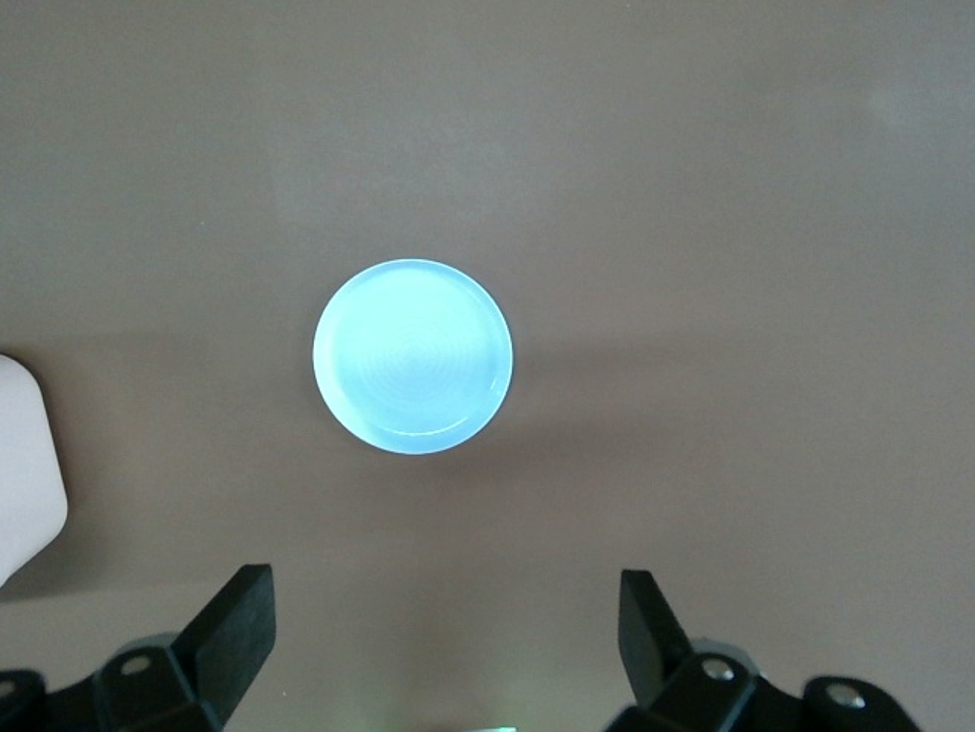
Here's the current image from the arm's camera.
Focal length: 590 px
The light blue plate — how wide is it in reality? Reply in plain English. 18.6cm
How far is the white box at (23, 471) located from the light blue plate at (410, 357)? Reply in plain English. Looks like 34.9cm.
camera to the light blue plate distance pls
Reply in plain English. About 56.3cm from the camera.
